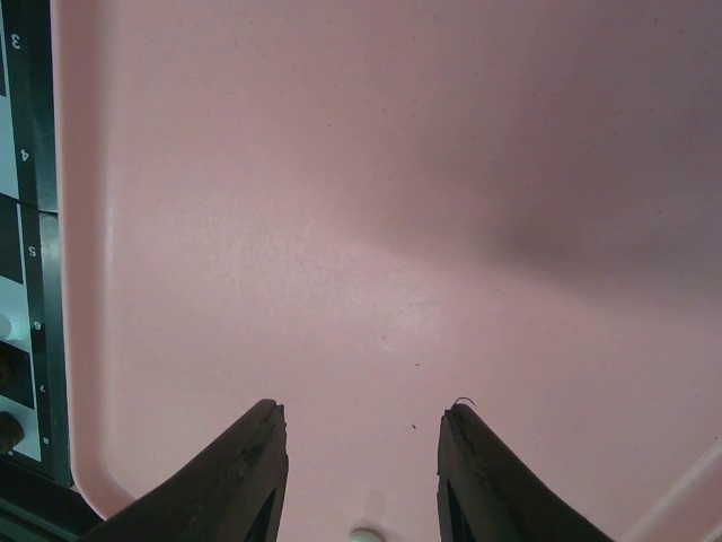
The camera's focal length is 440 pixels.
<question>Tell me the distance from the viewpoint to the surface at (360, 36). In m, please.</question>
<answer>0.109 m</answer>
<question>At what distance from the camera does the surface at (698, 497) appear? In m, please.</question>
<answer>0.133 m</answer>
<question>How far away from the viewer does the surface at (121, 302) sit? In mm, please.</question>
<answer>163 mm</answer>
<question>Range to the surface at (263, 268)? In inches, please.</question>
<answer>5.6 in</answer>
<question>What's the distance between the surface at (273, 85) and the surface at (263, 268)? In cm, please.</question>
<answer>5.5 cm</answer>
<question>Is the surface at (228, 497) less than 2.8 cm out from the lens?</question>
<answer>no</answer>
